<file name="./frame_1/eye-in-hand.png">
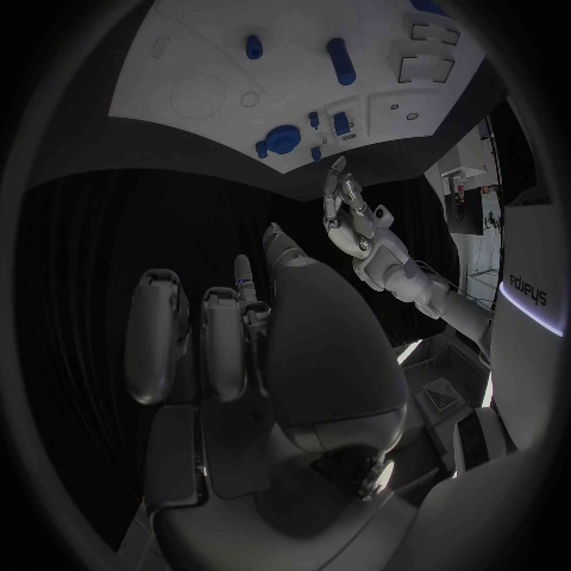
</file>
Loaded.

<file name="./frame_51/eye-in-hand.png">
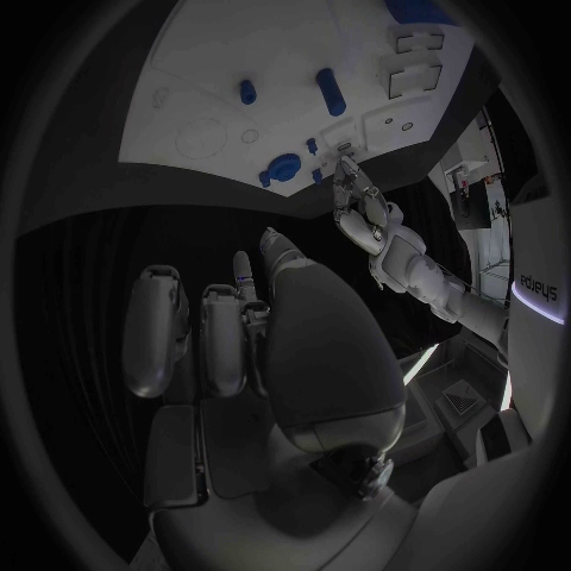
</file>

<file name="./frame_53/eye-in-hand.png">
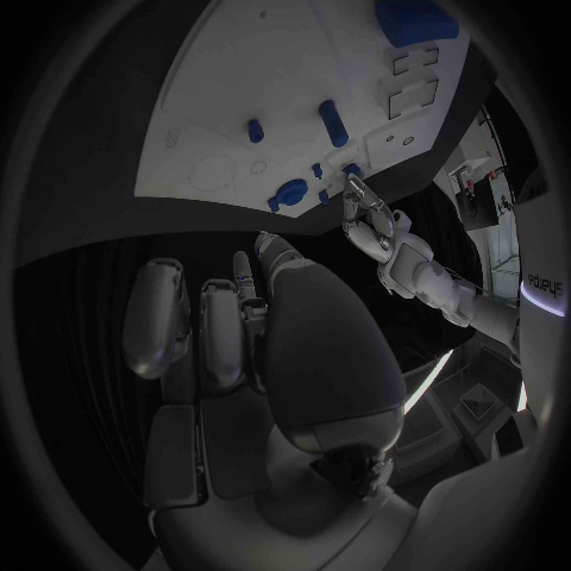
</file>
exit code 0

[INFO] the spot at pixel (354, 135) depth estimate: 18.6cm
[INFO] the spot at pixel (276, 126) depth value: 13.4cm
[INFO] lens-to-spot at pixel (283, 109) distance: 11.6cm
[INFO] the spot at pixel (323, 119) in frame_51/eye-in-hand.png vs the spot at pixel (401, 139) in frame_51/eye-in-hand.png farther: the spot at pixel (401, 139) in frame_51/eye-in-hand.png
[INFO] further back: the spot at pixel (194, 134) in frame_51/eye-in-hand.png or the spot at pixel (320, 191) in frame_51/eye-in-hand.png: the spot at pixel (320, 191) in frame_51/eye-in-hand.png
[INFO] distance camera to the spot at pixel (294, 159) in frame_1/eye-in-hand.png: 34.3cm
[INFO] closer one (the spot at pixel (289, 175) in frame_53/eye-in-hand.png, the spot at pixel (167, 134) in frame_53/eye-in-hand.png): the spot at pixel (167, 134) in frame_53/eye-in-hand.png
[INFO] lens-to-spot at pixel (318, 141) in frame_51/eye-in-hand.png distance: 22.4cm
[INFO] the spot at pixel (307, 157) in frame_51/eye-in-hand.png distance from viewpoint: 27.0cm
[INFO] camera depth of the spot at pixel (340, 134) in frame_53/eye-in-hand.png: 11.8cm
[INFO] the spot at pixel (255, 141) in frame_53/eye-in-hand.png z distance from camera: 12.5cm
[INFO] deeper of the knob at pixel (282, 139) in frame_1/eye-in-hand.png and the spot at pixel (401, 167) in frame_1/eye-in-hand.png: the spot at pixel (401, 167) in frame_1/eye-in-hand.png
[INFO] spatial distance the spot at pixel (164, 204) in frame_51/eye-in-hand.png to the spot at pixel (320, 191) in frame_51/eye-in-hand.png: 43.7cm
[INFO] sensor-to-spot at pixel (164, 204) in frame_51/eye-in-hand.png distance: 25.3cm
